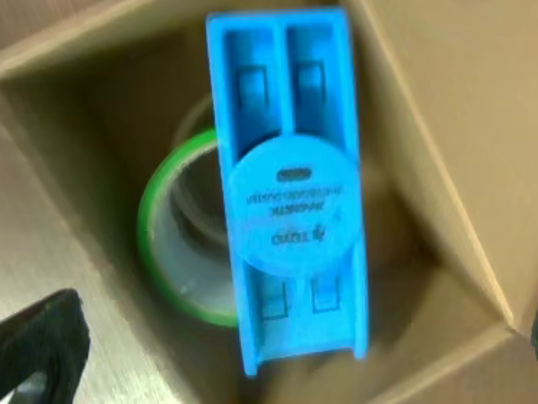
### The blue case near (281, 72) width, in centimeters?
It's about 5.1 centimeters across.

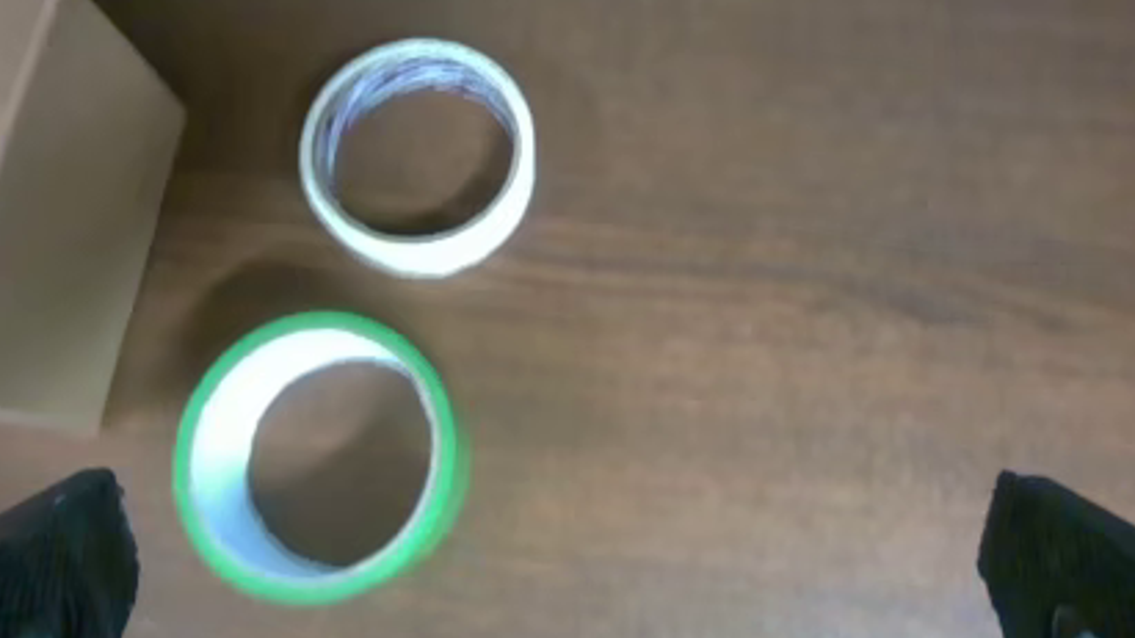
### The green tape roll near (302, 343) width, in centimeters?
It's about 8.8 centimeters across.

